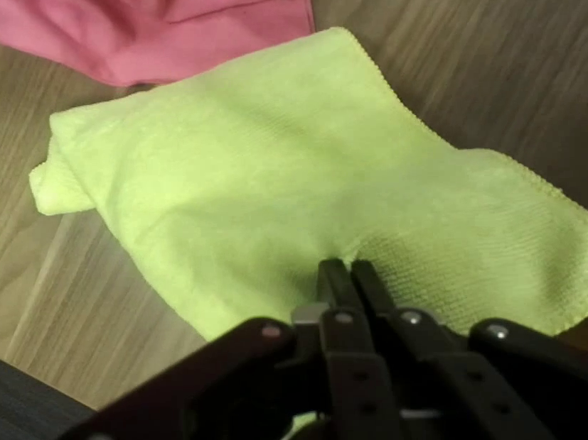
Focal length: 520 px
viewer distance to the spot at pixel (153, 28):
0.31 m
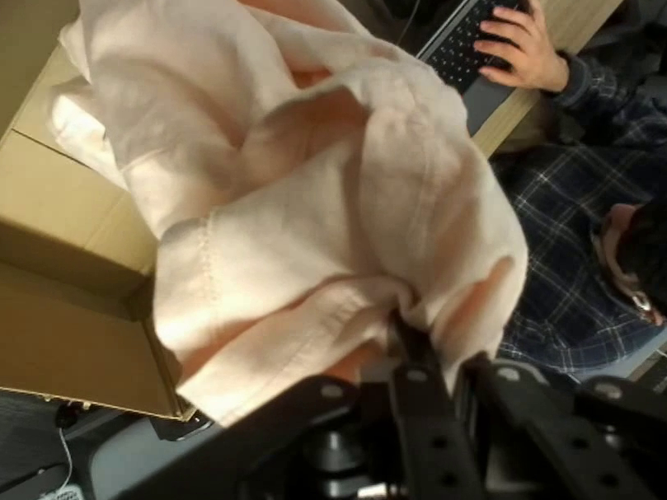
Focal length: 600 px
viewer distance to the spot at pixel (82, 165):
0.78 m
